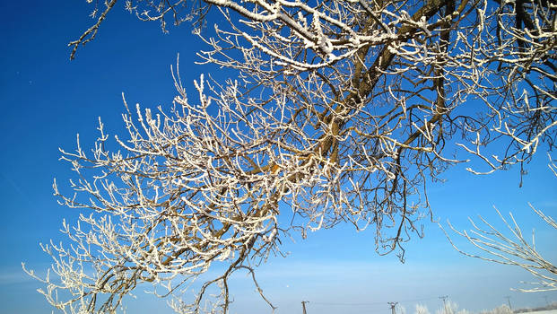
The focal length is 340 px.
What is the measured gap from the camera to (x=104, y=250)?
430 centimetres

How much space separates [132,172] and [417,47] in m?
2.95

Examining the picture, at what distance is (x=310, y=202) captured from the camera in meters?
3.20

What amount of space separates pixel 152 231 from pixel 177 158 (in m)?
0.70

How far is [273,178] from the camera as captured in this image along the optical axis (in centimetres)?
328

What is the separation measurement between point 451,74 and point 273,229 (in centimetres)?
203

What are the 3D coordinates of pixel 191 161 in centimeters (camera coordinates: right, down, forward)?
(-66, 4, 259)

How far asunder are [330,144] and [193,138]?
1746 millimetres

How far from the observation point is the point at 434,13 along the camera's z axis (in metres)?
3.97

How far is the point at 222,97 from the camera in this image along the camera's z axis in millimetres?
3092

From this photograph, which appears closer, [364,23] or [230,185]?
[230,185]

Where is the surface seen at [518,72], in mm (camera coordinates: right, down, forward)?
(2361, -832, 3359)

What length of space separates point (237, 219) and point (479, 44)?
243 centimetres

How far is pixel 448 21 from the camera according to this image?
8.79ft

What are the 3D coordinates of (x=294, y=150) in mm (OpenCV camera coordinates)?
(164, -68, 3469)

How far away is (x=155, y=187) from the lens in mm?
2889

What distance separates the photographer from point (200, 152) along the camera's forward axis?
3.12 m

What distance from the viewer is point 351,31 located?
1.66m

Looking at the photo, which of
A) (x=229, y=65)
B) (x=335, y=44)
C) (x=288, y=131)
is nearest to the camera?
(x=335, y=44)

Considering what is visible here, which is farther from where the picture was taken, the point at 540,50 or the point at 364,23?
the point at 364,23

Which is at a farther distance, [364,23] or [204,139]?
[364,23]

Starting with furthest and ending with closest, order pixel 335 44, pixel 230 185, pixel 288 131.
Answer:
pixel 288 131 → pixel 230 185 → pixel 335 44

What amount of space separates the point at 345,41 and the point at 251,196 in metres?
1.49
